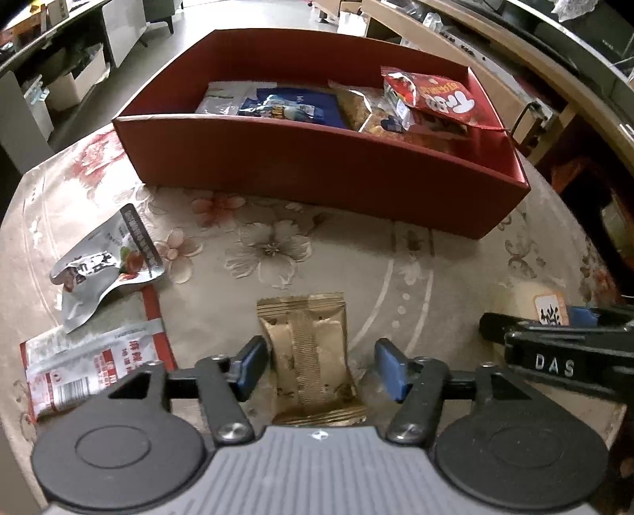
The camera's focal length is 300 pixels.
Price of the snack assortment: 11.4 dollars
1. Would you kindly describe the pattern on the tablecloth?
It has a floral print with flowers and curling stems on a pale beige background.
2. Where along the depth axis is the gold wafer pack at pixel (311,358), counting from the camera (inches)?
5.7 in
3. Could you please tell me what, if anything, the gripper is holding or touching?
The gripper does not appear to be holding anything, though a small packet lies between its open jaws.
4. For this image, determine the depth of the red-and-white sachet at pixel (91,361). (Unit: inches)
5.4 in
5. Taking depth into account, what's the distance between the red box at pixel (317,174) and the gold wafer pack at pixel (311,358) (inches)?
4.4 in
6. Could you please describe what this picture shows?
An open black gripper faces a gold packet on a flower-patterned tablecloth, with silver and red-and-white packets to the left and a red box holding more packets behind.
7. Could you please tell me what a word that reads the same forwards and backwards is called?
A palindrome
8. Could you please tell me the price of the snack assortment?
The snack assortment costs 11.4 dollars.
